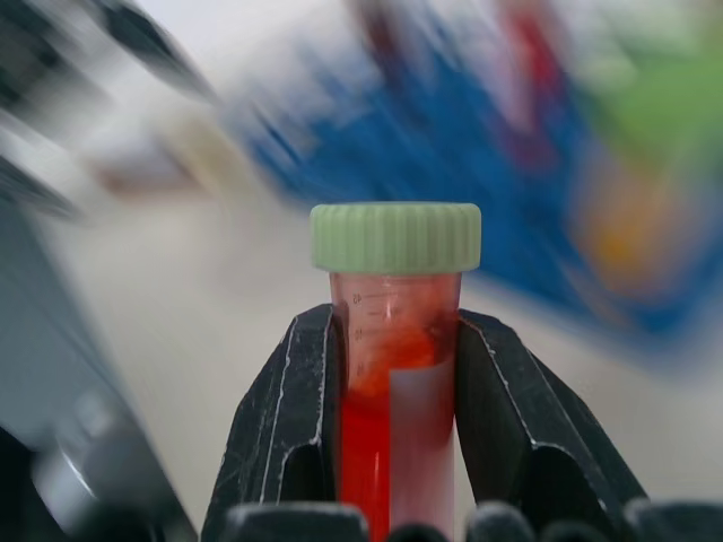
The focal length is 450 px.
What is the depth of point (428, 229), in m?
0.077
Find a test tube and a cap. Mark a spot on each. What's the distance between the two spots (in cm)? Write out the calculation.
Test tube: pixel (395, 259), depth ≈ 7.5 cm
Cap: pixel (357, 237), depth ≈ 7.7 cm
Difference in the image plane ≈ 0.7 cm
Depth difference = 7.7 - 7.5 = 0.2 cm
Straight-line distance = sqrt(difference in the image plane^2 + depth difference^2) = sqrt(0.7^2 + 0.2^2) = 0.7 cm
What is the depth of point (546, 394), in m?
0.065
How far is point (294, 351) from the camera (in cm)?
7.5
